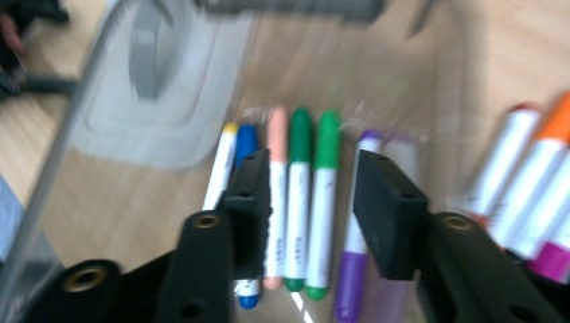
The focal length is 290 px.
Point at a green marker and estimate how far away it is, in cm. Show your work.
Location: (330, 124)
Edges: (315, 299), (331, 110)
Apparent span = √((331 - 315)² + (299 - 110)²) = 190 px
True span ≈ 13.6 cm
Distance from the camera = focal length × true span / apparent span = 290 × 13.6 / 190 = 20.8 cm
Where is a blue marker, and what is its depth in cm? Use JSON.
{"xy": [250, 133], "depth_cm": 23.9}
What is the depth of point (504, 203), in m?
0.191
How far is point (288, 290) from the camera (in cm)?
21.6
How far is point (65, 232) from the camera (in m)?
0.266
